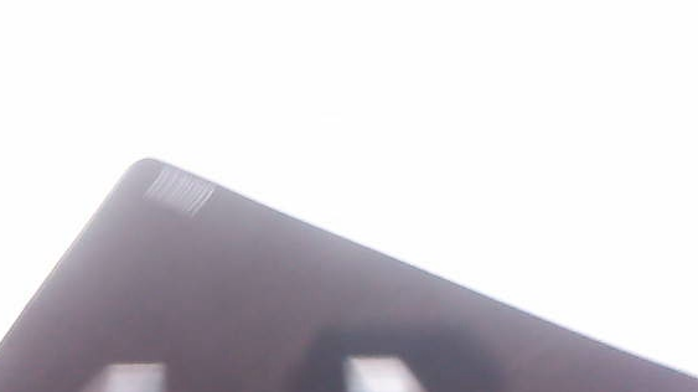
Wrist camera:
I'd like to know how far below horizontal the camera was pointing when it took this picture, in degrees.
64°
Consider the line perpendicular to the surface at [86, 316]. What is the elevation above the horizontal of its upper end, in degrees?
90°
